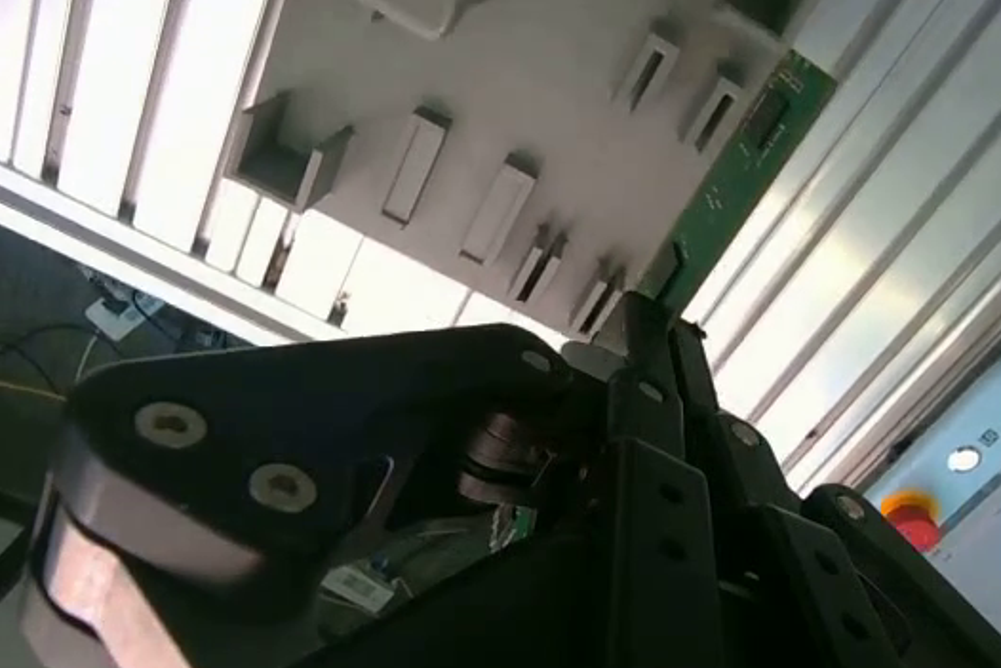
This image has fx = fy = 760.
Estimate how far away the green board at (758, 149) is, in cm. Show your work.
Physical size ≈ 5.8 cm
Edge pixels: (661, 299), (814, 65)
Size in the image = √((814 − 661)² + (299 − 65)²) = 280 px
Distance = focal length × physical size ÷ size in the image = 760 × 5.8 ÷ 280 = 15.7 cm
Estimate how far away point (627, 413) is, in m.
0.114
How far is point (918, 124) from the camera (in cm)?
35.8
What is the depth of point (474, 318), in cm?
42.3
